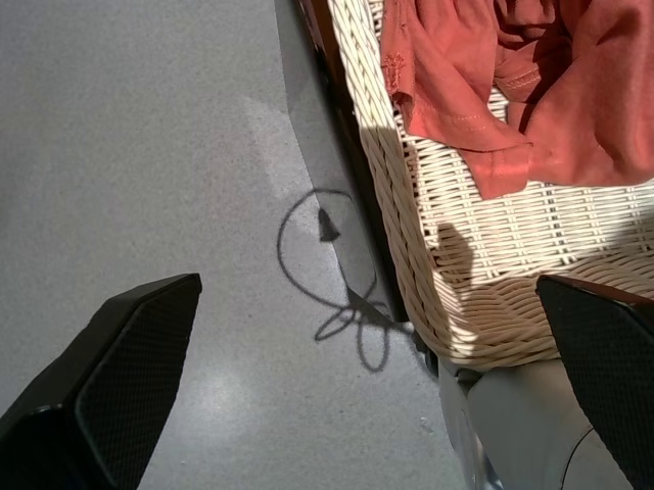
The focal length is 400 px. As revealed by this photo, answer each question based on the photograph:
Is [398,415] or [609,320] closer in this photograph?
[609,320]

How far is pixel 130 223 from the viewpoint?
0.65 m

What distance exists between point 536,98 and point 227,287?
500 mm

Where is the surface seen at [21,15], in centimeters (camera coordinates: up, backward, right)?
(38.4, -65.3, -49.8)

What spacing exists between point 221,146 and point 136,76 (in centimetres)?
18.2

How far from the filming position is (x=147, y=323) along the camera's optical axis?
0.271ft

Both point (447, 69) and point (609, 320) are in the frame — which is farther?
point (447, 69)

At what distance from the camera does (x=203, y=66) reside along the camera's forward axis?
613 mm

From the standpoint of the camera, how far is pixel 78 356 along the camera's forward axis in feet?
0.22

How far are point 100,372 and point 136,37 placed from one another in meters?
0.71

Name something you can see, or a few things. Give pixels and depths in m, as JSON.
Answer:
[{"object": "grey floor", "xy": [152, 153], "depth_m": 0.633}]

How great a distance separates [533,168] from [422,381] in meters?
0.44

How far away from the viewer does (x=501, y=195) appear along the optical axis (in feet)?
0.81

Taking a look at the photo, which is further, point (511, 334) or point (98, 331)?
point (511, 334)

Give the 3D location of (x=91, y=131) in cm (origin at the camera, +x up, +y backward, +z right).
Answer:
(19.2, -64.6, -38.0)

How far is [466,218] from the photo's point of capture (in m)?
0.24

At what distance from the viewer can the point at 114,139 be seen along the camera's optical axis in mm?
641

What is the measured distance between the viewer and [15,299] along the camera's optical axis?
2.235 ft
